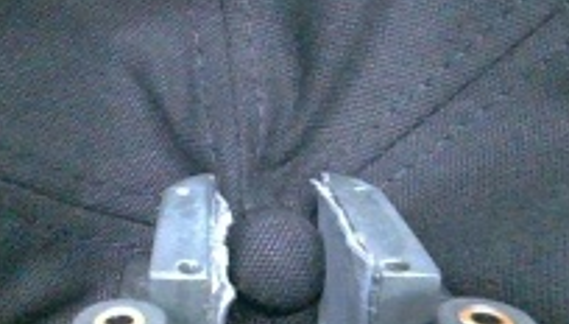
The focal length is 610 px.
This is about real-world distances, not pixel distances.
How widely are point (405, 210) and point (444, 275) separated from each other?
0.046 ft

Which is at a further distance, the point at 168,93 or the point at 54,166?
the point at 168,93

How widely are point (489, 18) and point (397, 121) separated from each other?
0.022 metres

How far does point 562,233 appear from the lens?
0.296 ft

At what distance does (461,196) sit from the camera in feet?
0.328

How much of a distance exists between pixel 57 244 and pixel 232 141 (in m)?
0.041

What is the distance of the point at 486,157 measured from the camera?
0.100 meters

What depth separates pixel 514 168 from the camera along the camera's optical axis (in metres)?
0.098

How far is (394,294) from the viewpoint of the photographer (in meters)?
0.079

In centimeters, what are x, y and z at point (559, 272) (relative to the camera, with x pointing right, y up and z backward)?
(3.7, -1.5, -8.8)

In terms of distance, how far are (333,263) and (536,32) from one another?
48 mm

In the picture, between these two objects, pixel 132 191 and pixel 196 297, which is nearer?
pixel 196 297

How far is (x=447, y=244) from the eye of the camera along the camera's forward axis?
98 mm

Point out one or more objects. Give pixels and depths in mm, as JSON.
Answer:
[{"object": "dark fabric", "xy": [34, 68], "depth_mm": 96}]

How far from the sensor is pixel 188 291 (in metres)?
0.077

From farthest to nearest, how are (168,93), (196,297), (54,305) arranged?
(168,93) > (54,305) > (196,297)

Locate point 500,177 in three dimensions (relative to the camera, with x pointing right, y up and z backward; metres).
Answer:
(0.033, -0.003, -0.099)

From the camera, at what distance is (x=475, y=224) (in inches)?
3.85
